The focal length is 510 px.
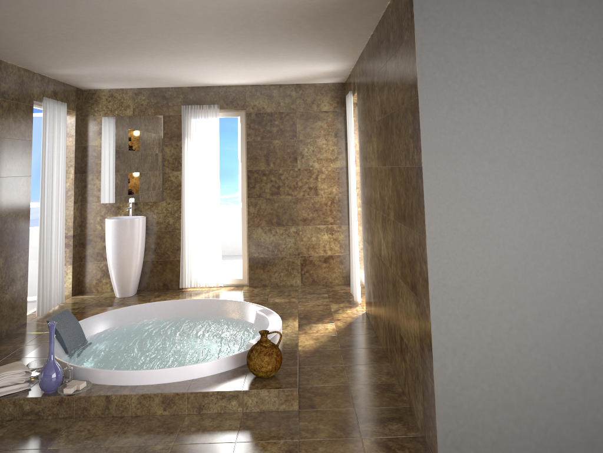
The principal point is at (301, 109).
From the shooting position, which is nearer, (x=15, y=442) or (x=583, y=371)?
(x=583, y=371)

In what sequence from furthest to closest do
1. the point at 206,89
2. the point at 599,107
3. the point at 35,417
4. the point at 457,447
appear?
the point at 206,89, the point at 35,417, the point at 599,107, the point at 457,447

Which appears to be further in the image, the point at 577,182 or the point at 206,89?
the point at 206,89

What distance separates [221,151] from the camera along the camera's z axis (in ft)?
72.6

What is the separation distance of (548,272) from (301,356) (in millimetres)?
2130

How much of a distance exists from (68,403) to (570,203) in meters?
3.07

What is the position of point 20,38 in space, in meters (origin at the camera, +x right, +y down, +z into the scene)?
(-2.19, -0.55, 3.98)

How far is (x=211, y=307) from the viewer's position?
483 centimetres

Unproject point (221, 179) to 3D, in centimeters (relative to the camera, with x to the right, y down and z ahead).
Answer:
(-347, 301, 2198)

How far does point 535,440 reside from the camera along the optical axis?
2.45 meters

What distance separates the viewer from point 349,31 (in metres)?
4.04

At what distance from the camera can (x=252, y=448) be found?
8.66 ft

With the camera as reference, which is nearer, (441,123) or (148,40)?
(441,123)

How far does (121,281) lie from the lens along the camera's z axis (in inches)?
230

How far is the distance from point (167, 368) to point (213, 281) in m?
3.02

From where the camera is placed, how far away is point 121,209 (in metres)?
6.31

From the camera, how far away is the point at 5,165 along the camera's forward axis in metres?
4.71

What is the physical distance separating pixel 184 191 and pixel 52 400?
3340 millimetres

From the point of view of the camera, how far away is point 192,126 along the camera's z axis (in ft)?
21.0

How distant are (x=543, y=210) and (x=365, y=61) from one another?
231cm

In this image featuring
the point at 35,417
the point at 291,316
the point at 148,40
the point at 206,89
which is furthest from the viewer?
the point at 206,89

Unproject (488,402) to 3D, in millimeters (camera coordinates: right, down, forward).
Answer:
(907, 1420, 2468)

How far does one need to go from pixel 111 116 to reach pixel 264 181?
211 cm
